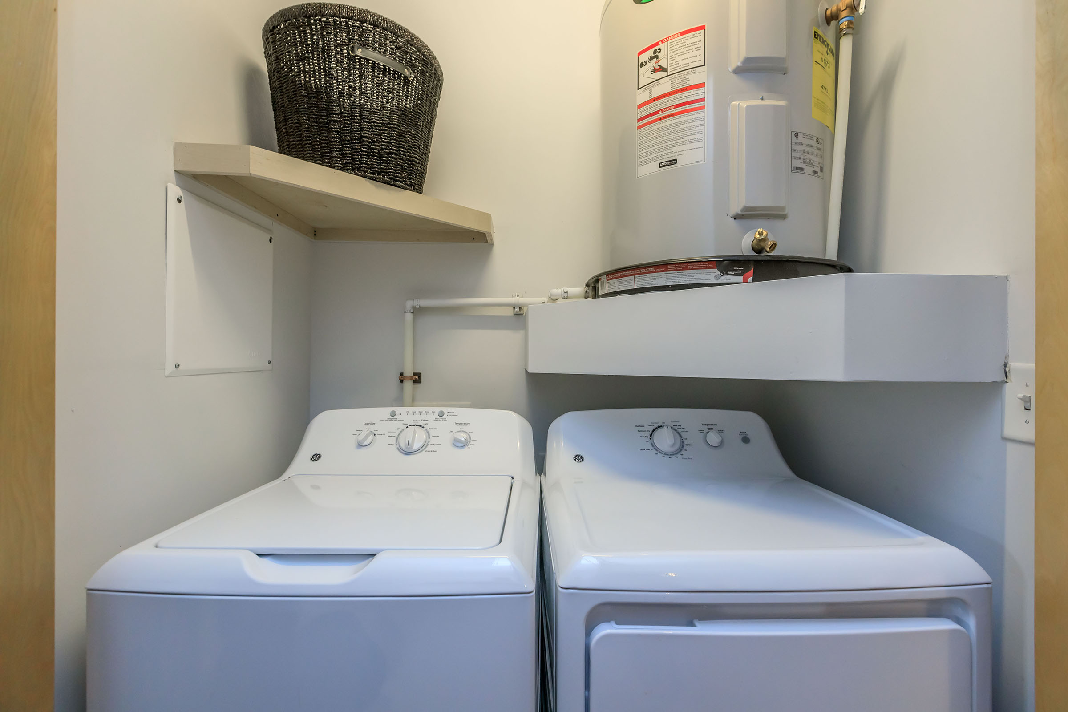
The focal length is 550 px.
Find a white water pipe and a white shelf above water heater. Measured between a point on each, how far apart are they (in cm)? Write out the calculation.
White water pipe: at (839, 145), depth ≈ 110.3 cm
White shelf above water heater: at (787, 333), depth ≈ 87.2 cm
Offset across the image ≈ 44.2 cm
Depth offset = 110.3 - 87.2 = 23.1 cm
Straight-line distance = sqrt(offset across the image^2 + depth offset^2) = sqrt(44.2^2 + 23.1^2) = 49.9 cm
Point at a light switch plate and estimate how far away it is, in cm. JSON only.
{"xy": [1020, 403], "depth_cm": 85.5}
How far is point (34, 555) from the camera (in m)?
0.812
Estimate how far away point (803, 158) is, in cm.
105.9
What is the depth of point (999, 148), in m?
0.892
